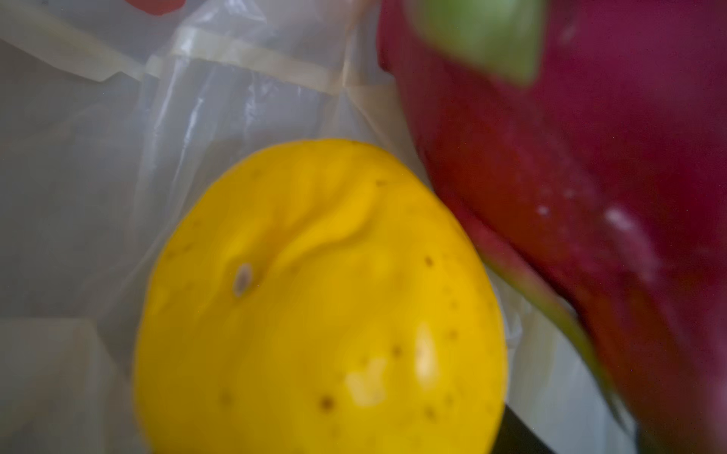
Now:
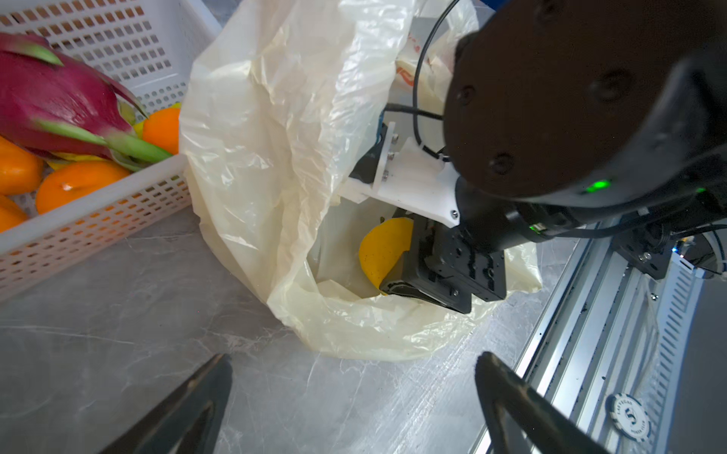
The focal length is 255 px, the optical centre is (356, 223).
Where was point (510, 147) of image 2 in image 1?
moved
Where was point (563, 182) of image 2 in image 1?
moved
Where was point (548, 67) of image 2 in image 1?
moved
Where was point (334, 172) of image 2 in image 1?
moved
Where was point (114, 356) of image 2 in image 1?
out of view
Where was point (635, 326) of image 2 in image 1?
out of view
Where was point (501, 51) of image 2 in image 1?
moved
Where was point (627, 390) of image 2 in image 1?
out of view
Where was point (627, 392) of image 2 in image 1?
out of view
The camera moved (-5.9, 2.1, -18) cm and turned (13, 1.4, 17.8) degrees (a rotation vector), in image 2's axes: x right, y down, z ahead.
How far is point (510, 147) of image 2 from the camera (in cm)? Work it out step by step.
Same point in image 1: it moved, so can't triangulate
Estimated depth ~ 7.4 cm
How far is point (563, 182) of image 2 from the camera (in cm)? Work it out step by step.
Same point in image 1: it moved, so can't triangulate
Estimated depth ~ 6.3 cm
